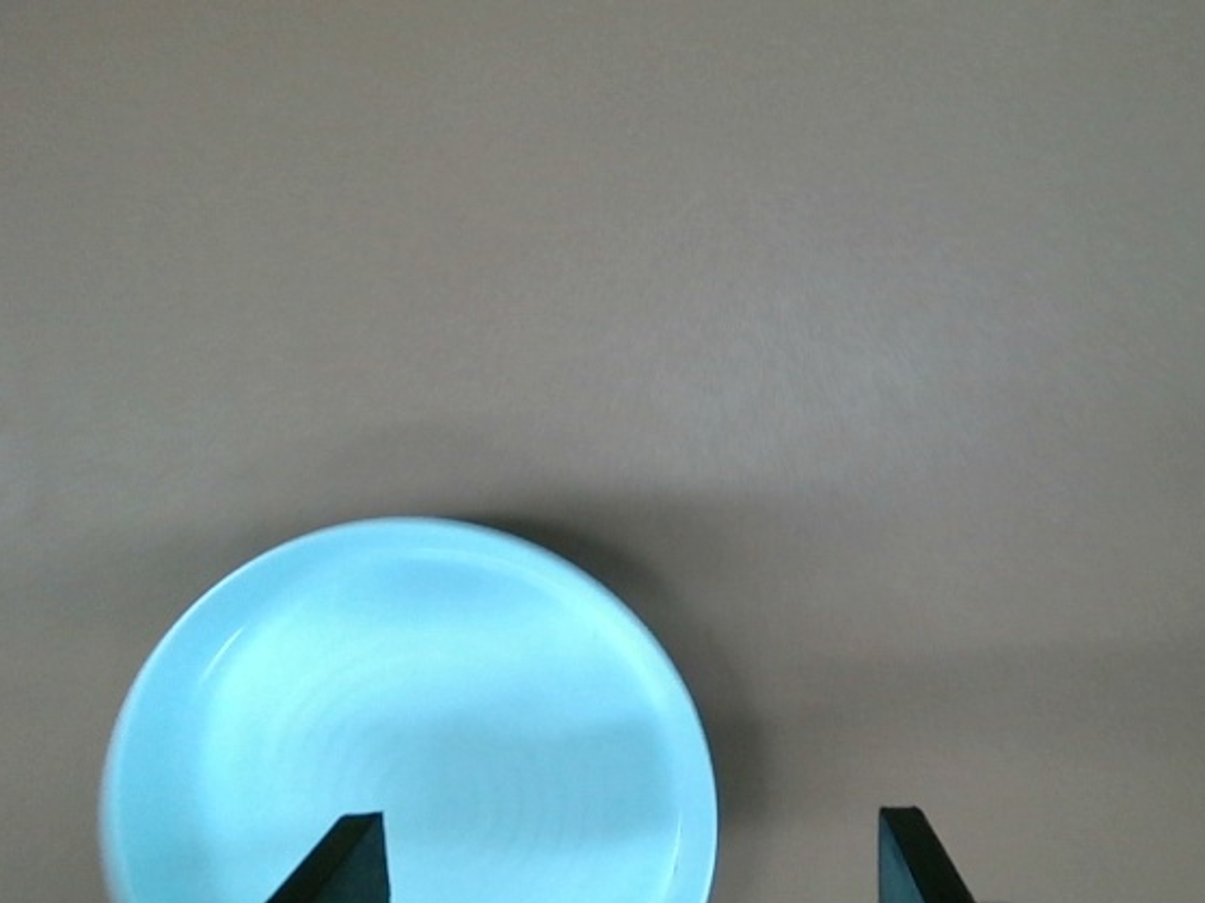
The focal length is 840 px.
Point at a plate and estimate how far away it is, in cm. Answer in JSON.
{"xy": [426, 670], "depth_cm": 26.1}
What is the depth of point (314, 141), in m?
0.251
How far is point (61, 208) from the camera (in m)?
0.251
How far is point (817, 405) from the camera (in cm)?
25.9
